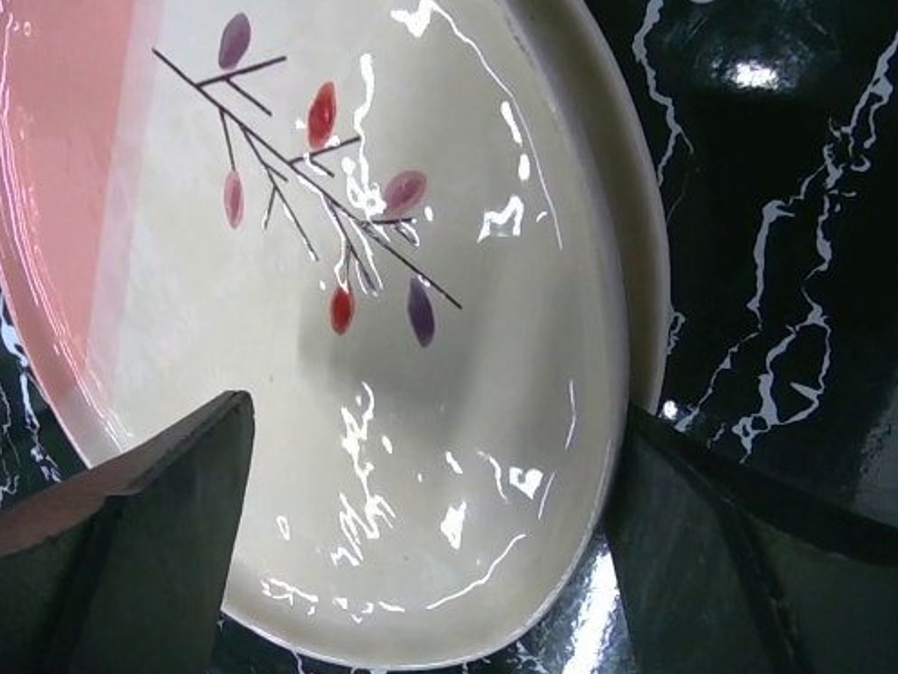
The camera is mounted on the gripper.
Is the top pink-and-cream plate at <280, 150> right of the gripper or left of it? left
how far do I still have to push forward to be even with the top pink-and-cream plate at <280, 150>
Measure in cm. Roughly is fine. 4
